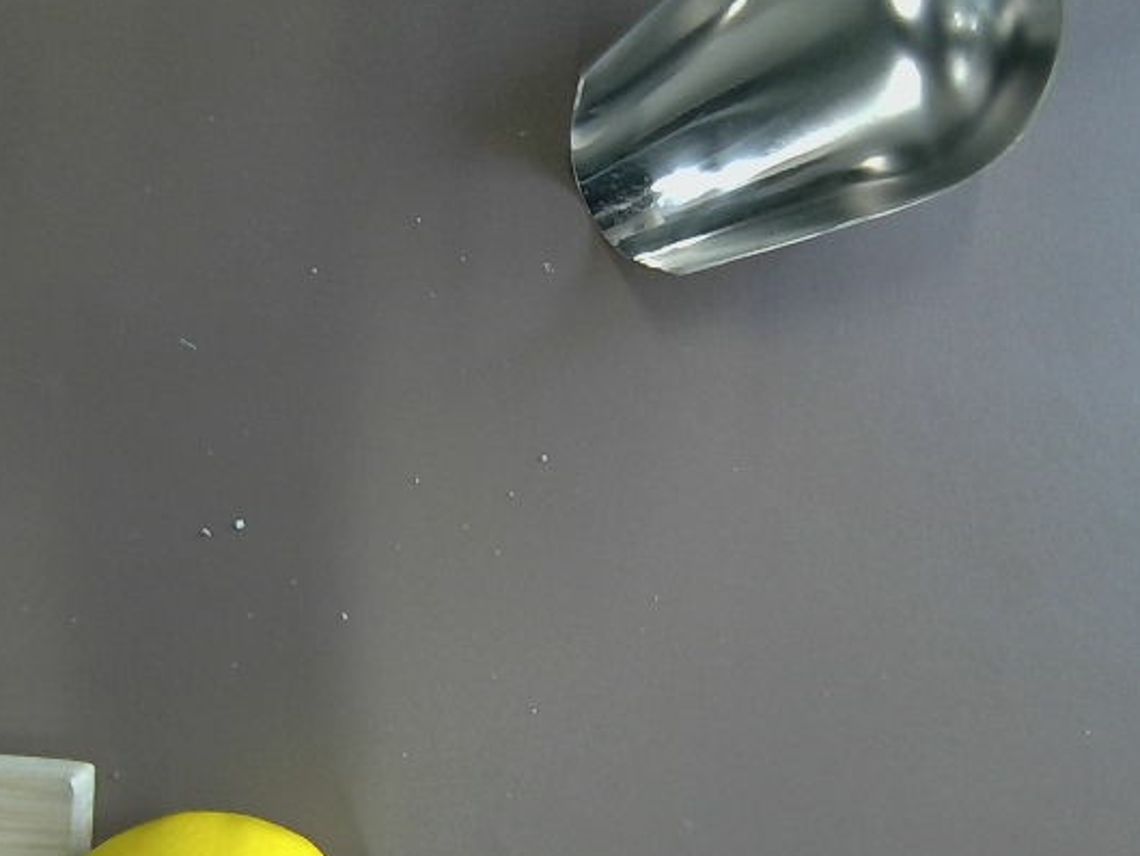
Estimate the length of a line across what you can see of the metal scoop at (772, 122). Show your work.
True span ≈ 13.8 cm
Edge pixels: (570, 122), (1026, 122)
Apparent span = 1026 − 570 = 456 px
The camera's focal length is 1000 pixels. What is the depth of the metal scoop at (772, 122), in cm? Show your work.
Distance from the camera = focal length × true span ÷ apparent span = 1000 × 13.8 ÷ 456 = 30.3 cm
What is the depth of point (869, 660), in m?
0.35
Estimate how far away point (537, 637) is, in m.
0.34
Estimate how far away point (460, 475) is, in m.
0.34
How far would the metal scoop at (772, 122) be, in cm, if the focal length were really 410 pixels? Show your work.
Distance from the camera = focal length × true span ÷ apparent span = 410 × 13.8 ÷ 456 = 12.4 cm
